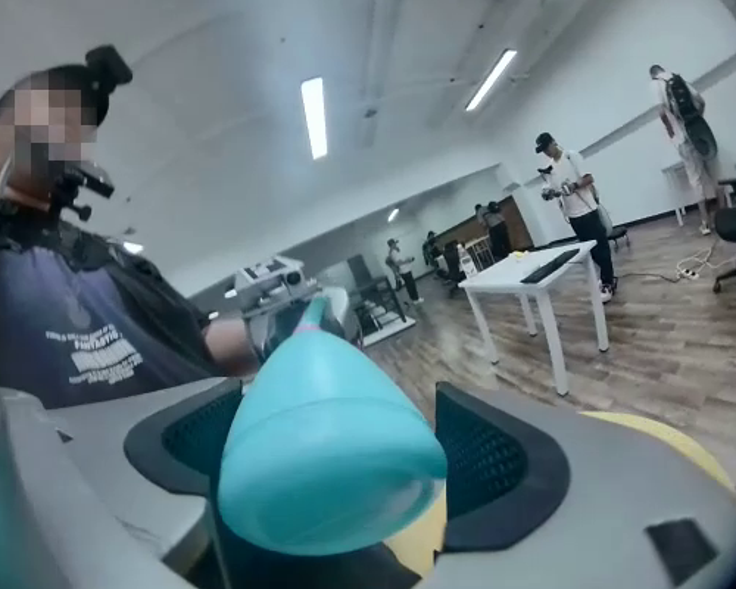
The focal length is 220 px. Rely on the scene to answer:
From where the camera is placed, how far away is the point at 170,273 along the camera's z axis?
357.0 cm

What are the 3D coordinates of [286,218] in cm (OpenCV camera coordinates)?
(-156.5, -145.6, 393.9)

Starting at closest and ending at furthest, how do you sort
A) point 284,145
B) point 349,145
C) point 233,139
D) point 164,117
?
point 164,117, point 233,139, point 284,145, point 349,145

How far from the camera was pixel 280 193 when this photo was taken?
149.27 inches

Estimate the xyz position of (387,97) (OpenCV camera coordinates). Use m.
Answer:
(0.419, -3.116, 2.800)

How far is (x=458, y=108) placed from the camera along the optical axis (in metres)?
3.566

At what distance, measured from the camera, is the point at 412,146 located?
4.111 metres

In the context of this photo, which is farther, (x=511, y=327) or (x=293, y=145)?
(x=293, y=145)

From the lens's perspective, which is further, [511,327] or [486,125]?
[486,125]

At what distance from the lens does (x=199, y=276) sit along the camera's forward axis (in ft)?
12.276

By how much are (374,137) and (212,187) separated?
10.578ft

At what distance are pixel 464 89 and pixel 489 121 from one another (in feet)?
5.004

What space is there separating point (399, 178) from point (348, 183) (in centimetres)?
108.6

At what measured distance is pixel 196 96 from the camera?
1.573 meters

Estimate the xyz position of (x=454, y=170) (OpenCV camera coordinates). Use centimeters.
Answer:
(197.1, -267.6, 437.7)

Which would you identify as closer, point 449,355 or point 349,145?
point 449,355

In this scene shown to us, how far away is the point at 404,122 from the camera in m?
3.563

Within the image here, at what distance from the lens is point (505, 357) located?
207.5 centimetres

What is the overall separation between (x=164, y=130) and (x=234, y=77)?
1207 millimetres

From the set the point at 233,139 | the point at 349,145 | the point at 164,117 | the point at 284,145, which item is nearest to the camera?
the point at 164,117

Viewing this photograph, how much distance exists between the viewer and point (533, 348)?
193.2 centimetres

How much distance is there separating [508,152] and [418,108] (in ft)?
8.121

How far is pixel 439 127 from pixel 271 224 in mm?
4206
